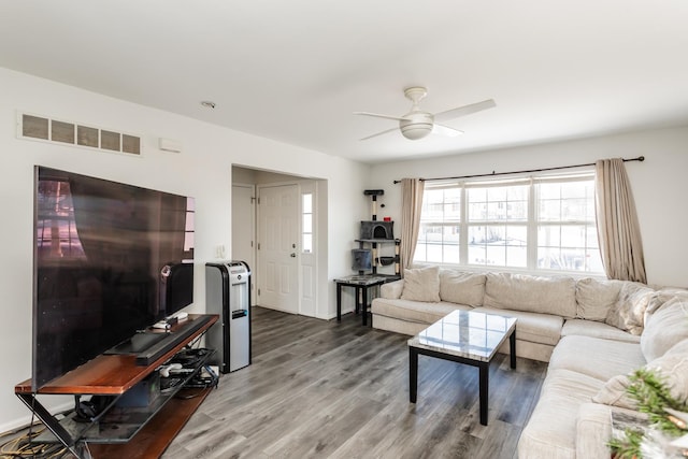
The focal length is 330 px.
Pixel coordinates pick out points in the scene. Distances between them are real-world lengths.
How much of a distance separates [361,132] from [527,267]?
2.84 metres

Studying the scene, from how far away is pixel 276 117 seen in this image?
3.19 m

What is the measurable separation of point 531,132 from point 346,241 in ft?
9.39

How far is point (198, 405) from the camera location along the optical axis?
2.52m

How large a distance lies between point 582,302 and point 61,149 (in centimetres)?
500

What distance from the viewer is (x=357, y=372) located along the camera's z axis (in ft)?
10.3

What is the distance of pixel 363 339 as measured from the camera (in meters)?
4.05

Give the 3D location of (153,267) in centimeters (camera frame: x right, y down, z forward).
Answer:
(-139, 27, 242)

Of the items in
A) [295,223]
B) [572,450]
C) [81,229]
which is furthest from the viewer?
[295,223]

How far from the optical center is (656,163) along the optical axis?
3.61 meters

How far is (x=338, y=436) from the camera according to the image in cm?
218

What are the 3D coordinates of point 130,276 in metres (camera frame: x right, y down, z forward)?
(-1.38, 0.31, 2.15)

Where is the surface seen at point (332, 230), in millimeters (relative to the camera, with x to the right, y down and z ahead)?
(-168, 16, 4938)

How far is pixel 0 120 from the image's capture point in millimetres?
2172

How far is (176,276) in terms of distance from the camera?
278cm

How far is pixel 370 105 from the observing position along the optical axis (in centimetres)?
285

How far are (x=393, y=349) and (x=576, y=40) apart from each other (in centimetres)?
311

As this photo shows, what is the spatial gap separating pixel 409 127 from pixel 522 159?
2752 millimetres

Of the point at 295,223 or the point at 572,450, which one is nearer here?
the point at 572,450

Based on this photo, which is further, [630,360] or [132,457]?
[630,360]

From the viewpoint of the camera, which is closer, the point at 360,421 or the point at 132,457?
the point at 132,457

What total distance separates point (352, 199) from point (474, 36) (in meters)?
3.63

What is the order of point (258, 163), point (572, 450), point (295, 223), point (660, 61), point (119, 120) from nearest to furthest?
point (572, 450) < point (660, 61) < point (119, 120) < point (258, 163) < point (295, 223)
